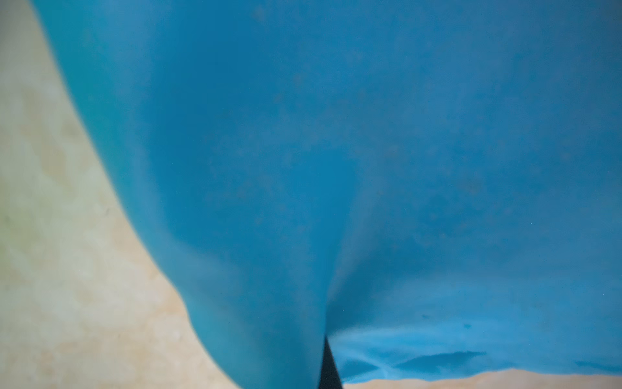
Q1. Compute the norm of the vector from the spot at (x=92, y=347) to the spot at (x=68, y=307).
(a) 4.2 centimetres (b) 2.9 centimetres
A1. a

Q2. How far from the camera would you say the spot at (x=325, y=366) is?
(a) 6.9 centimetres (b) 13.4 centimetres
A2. a

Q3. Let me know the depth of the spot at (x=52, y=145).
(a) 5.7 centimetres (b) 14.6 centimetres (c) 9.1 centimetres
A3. c

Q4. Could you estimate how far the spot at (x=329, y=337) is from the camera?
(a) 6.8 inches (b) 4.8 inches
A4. b

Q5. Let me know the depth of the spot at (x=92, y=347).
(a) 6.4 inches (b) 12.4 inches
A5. a

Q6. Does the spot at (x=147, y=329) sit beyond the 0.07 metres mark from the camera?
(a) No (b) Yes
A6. b

